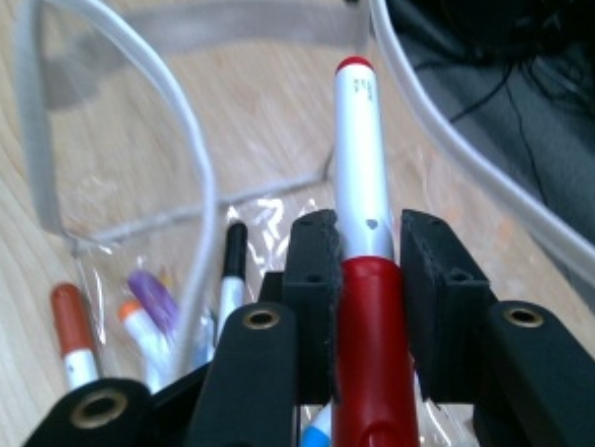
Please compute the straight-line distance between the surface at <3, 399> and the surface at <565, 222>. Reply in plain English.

From the surface at <3, 399> to the surface at <565, 222> it is 1446 mm.

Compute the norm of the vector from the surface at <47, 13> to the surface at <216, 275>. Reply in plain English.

The segment joining the surface at <47, 13> and the surface at <216, 275> has a length of 201 mm.

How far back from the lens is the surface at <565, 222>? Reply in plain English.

The surface at <565, 222> lies at roughly 1305 mm from the camera.

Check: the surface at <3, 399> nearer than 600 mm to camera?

Yes

